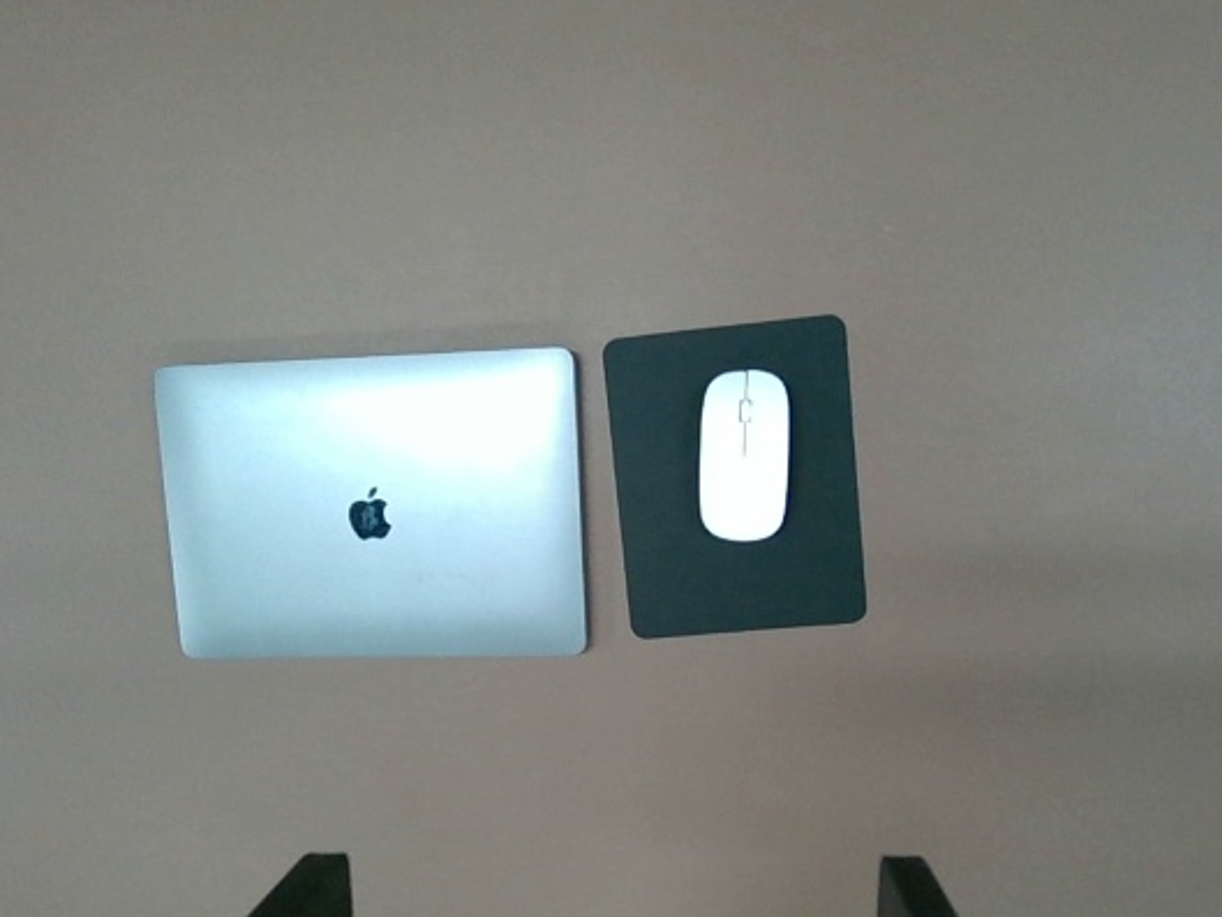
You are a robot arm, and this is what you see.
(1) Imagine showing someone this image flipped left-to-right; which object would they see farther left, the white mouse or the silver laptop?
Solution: The white mouse.
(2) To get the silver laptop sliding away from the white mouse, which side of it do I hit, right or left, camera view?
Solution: Right.
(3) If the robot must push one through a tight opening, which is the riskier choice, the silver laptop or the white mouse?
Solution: The silver laptop.
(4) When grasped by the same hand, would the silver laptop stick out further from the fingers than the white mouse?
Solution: Yes.
